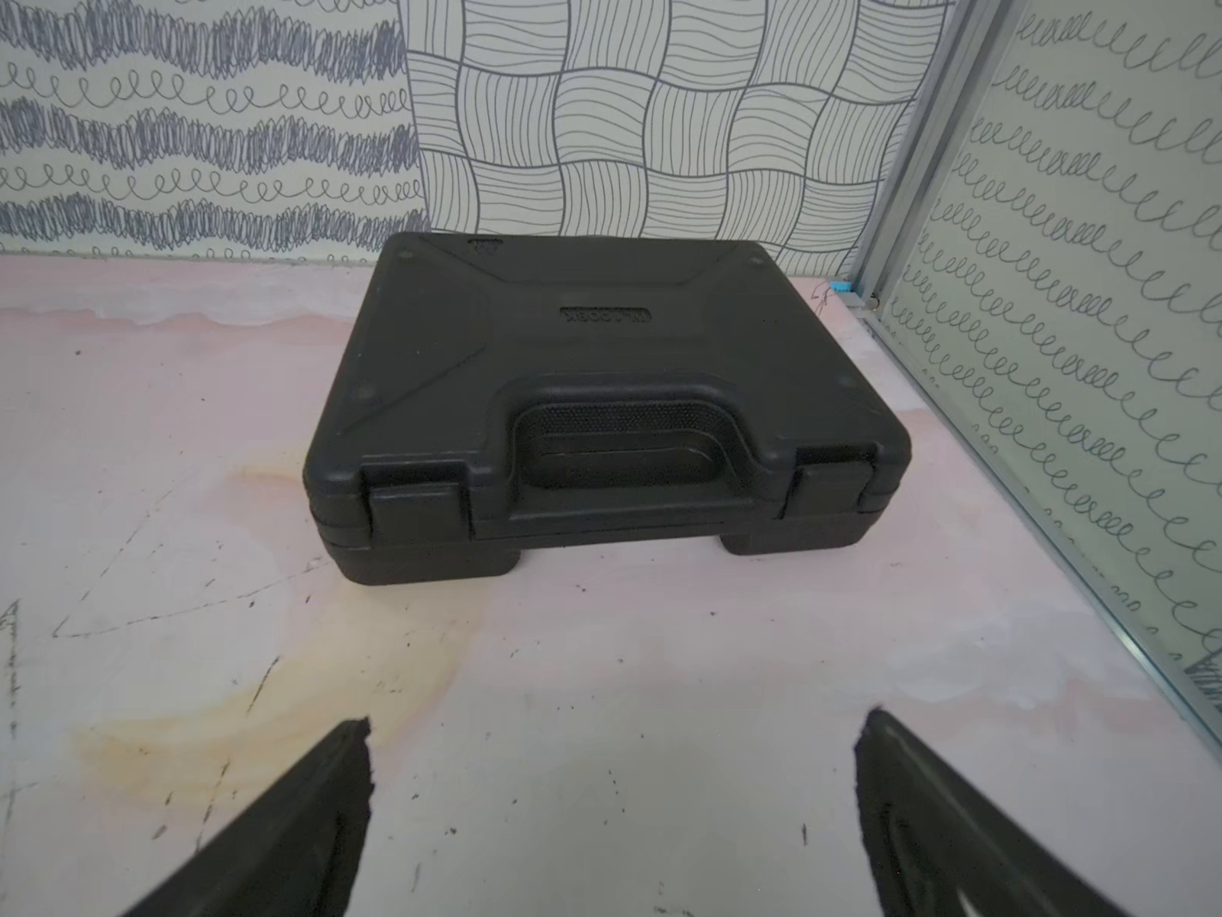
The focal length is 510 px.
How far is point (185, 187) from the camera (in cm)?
37.6
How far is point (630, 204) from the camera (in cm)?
42.6
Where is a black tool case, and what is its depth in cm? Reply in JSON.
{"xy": [594, 357], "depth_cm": 22.4}
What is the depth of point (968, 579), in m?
0.239
